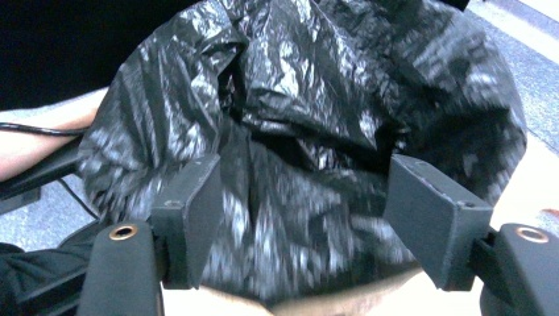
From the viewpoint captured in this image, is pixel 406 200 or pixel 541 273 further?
pixel 406 200

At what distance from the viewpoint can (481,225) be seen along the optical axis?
70mm

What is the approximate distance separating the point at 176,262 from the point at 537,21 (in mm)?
2063

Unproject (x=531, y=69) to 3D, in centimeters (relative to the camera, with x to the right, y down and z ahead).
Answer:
(118.2, -41.7, 132.3)

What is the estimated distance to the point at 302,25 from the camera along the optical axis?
25.7cm

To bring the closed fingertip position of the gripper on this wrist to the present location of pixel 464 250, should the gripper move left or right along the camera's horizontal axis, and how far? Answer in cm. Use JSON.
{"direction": "right", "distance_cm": 3.9}

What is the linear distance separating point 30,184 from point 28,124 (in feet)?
0.337

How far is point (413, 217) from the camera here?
0.089 meters

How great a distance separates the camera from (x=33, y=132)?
43.3cm

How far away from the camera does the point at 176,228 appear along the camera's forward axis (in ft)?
0.232

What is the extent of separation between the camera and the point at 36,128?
0.434 m

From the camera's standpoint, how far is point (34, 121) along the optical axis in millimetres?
442

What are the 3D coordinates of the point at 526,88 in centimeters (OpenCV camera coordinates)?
(110.8, -31.1, 126.6)

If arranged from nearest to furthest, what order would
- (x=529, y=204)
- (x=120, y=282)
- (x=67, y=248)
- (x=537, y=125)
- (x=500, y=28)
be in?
(x=120, y=282)
(x=529, y=204)
(x=67, y=248)
(x=537, y=125)
(x=500, y=28)

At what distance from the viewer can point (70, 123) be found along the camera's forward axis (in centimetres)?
45.3

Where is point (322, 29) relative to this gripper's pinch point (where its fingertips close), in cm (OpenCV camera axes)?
(3.1, -12.4, 14.4)

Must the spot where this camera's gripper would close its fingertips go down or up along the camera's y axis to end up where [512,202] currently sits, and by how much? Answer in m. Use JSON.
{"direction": "down", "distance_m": 0.052}

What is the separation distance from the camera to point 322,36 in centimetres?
25.6

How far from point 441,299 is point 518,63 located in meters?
1.517

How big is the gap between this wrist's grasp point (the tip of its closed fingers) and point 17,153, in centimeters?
51.4

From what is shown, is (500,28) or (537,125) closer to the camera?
(537,125)

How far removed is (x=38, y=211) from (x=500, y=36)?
7.685 feet

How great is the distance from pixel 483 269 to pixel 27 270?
52.0 centimetres

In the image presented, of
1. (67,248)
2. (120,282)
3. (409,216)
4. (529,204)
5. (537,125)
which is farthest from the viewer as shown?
(537,125)

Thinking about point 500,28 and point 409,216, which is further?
point 500,28

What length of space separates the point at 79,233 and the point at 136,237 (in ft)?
2.127

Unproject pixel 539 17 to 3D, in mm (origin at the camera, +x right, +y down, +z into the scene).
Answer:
(1326, -715, 1447)
